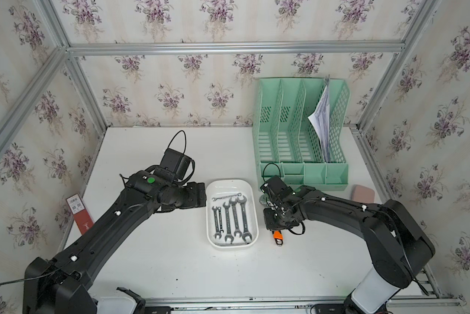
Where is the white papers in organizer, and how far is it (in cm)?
(320, 115), 88.5 cm
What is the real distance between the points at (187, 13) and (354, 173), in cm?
86.0
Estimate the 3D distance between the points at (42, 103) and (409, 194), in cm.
130.2
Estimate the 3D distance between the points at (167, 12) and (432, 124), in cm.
94.4
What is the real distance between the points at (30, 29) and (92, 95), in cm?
33.8
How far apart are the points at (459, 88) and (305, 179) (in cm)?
51.7
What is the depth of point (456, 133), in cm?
79.8
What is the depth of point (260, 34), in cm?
96.4
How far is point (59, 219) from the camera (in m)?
0.944
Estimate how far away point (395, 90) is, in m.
1.066
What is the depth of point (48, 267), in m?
0.407
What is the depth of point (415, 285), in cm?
81.8
